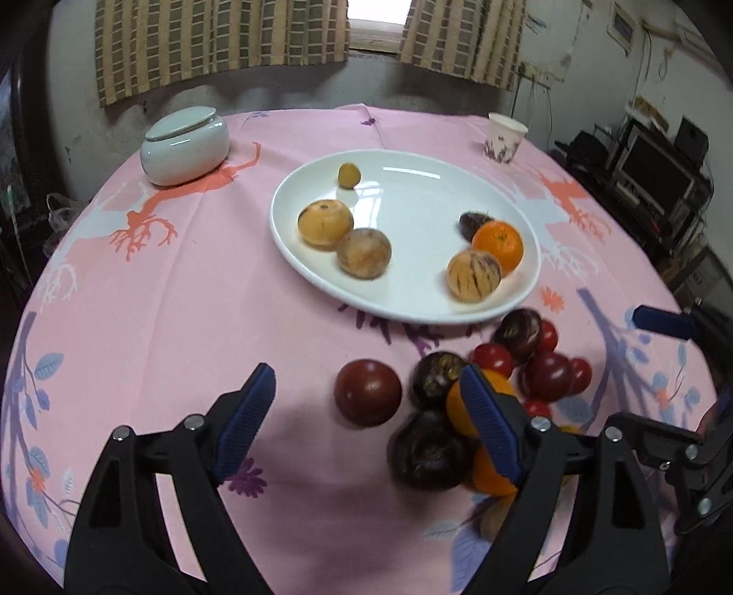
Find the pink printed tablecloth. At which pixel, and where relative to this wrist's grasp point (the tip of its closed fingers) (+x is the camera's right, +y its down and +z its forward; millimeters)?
[183, 320], offset (-138, -12, 50)

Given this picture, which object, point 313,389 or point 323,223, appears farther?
point 323,223

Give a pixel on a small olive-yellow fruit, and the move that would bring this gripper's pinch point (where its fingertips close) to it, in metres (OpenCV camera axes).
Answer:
(349,175), offset (-0.018, -0.162, 0.162)

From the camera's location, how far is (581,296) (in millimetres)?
246

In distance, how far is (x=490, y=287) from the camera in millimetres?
188

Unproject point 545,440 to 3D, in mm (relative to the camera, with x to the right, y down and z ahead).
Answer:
(53, 44, 62)

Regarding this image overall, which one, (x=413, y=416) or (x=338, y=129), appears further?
(x=338, y=129)

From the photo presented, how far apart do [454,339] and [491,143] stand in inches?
15.00

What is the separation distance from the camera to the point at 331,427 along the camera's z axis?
0.152 meters

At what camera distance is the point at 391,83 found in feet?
2.717

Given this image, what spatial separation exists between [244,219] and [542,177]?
499 millimetres

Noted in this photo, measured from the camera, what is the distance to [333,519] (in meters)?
0.116

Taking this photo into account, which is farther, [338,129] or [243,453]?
[338,129]

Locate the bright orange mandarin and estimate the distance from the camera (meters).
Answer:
(498, 246), 0.212 meters

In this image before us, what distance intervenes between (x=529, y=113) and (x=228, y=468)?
1459 millimetres

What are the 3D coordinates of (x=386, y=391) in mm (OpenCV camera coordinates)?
(11, 53, 142)

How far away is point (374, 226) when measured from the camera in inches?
10.47

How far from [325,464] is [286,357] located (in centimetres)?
7.4

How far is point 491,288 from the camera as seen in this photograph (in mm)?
189

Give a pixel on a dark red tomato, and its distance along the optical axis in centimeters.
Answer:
(368, 392), 13.8 centimeters

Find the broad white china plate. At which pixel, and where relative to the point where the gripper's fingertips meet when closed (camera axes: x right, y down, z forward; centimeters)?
(412, 201), offset (5.2, -13.5, 17.2)

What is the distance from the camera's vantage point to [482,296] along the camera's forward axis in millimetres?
192

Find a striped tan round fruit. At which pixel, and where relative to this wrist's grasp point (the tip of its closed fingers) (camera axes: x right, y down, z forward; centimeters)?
(474, 276), offset (7.7, -4.5, 5.8)
